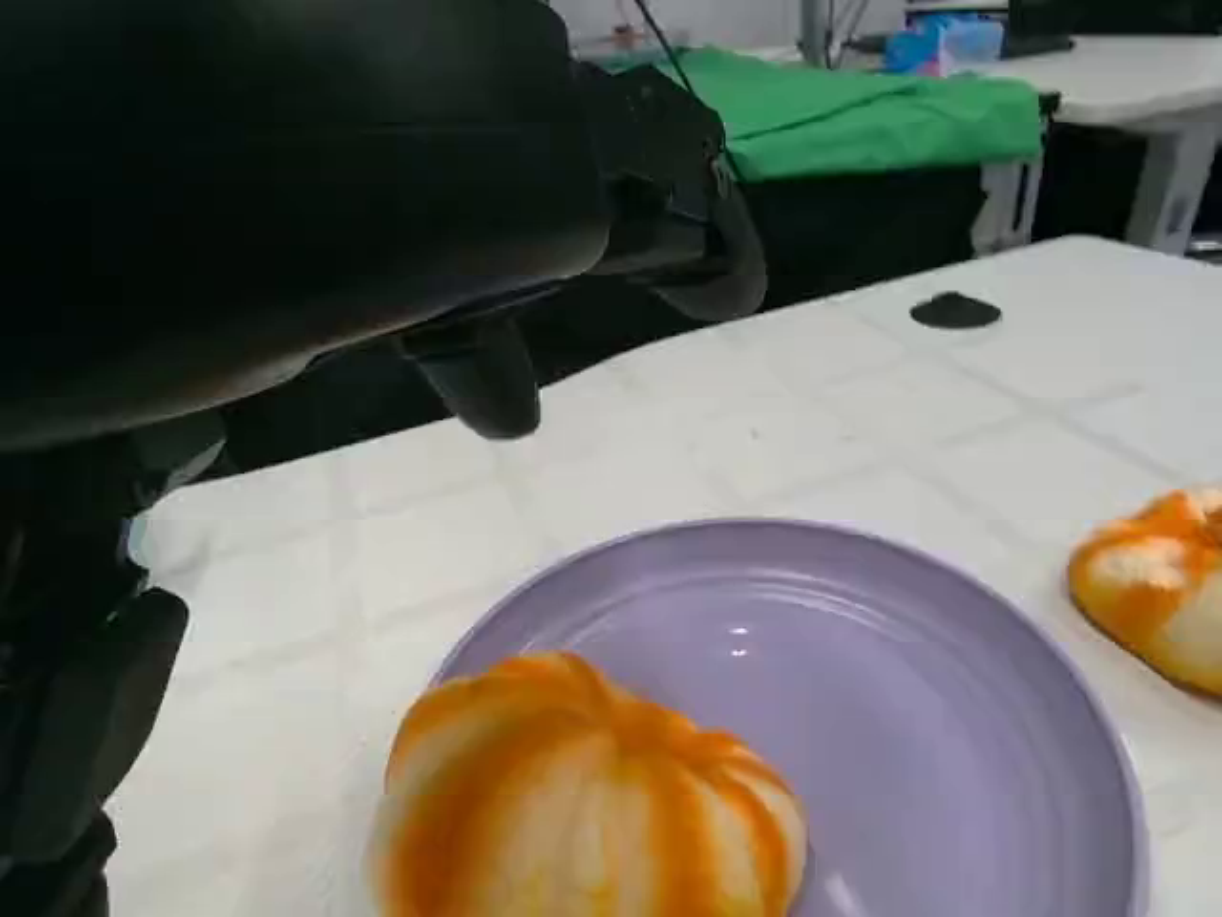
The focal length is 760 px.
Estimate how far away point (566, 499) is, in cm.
38.1
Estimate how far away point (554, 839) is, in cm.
15.6
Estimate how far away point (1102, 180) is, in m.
1.028
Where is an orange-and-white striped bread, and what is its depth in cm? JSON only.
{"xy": [594, 791], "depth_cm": 16.5}
